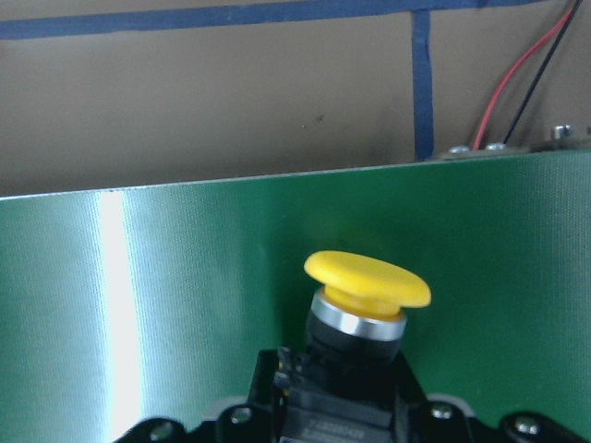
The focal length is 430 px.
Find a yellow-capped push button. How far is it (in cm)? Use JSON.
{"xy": [367, 288], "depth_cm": 14.4}
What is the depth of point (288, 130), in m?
0.232
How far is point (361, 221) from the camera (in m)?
0.165
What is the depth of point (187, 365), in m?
0.171
